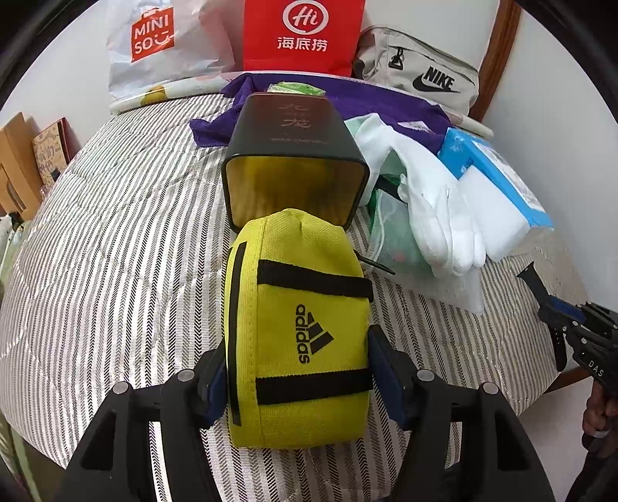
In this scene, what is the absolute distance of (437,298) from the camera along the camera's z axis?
0.149 metres

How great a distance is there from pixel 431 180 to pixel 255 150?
120 millimetres

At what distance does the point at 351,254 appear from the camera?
0.120 m

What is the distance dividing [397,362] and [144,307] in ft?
0.458

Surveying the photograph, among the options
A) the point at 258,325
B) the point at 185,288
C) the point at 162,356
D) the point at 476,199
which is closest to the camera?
the point at 258,325

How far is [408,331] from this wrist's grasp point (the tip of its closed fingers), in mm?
64

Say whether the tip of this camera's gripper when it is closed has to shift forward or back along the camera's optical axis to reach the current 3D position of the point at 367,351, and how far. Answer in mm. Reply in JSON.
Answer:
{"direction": "back", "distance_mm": 28}

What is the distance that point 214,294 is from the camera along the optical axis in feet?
0.431

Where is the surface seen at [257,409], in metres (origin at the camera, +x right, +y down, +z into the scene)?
(-0.018, 0.053, 0.076)

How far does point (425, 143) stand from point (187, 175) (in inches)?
10.31

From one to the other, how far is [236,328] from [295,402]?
3.7 centimetres

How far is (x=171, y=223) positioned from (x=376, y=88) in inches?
16.36

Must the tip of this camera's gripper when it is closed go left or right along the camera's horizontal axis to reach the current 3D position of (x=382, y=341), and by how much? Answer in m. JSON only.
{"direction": "right", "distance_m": 0.034}

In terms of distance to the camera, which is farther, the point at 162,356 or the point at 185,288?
the point at 185,288

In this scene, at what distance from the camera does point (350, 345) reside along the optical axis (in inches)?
3.97

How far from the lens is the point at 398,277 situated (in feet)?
0.504

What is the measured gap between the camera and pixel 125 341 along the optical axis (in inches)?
4.20

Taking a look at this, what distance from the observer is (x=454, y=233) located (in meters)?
0.137

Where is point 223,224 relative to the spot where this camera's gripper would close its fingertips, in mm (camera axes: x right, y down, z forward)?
(-57, -65, 28)

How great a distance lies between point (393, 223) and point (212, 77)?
1.249ft

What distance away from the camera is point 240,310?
8.8cm

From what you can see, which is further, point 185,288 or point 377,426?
point 185,288

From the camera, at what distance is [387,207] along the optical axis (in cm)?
17.9

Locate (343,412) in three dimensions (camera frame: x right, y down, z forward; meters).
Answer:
(0.016, 0.062, 0.088)

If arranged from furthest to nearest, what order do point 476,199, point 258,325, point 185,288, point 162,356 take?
point 476,199
point 185,288
point 162,356
point 258,325

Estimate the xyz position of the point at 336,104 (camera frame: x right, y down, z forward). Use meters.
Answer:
(0.049, -0.258, 0.307)

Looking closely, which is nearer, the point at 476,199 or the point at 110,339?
the point at 110,339
